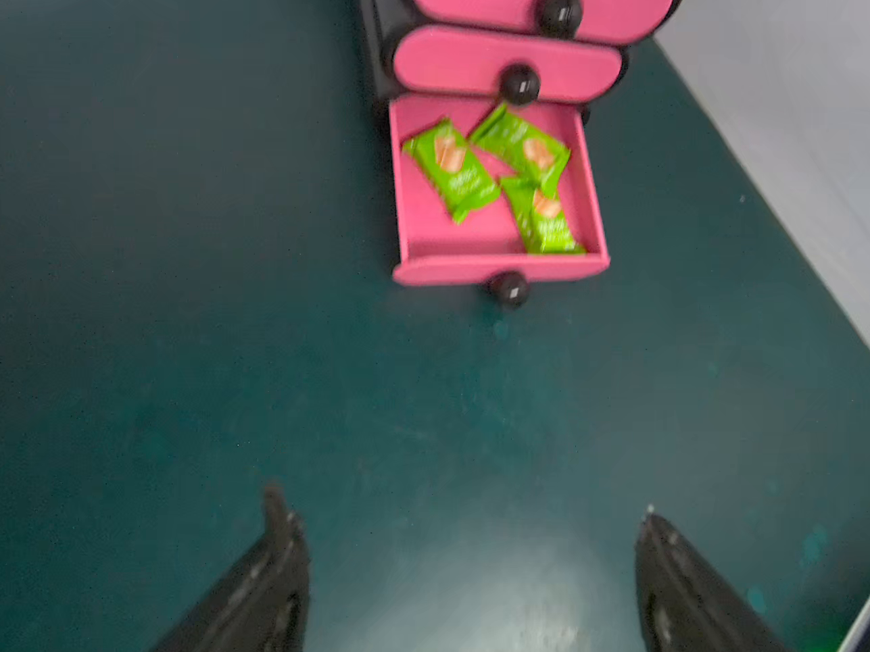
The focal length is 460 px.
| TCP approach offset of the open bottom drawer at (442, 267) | 0.240m |
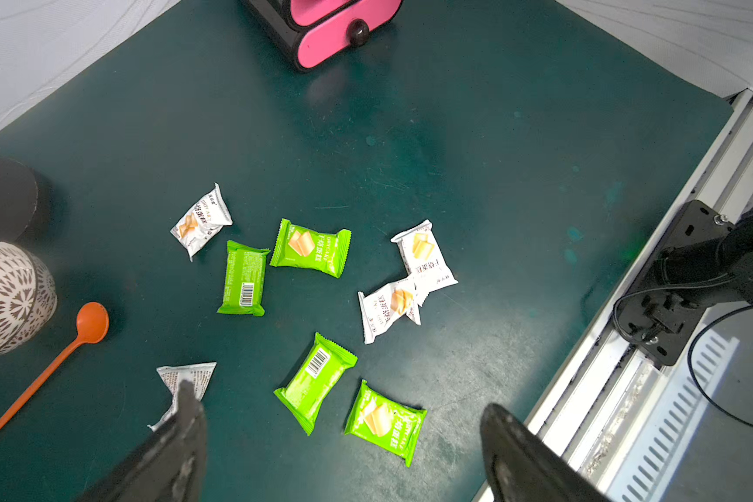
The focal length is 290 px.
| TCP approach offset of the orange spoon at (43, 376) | 0.165m |
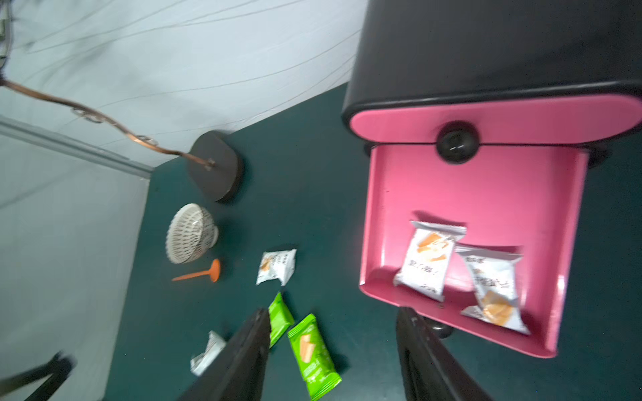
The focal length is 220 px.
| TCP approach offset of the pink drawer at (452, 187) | 0.162m |
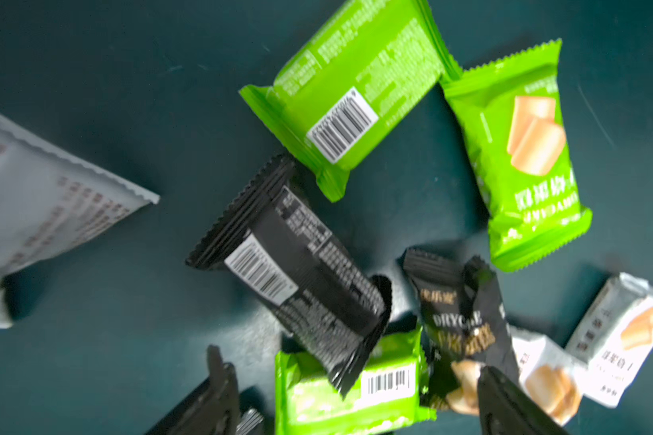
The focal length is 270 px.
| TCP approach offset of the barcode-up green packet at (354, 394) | 0.013m |
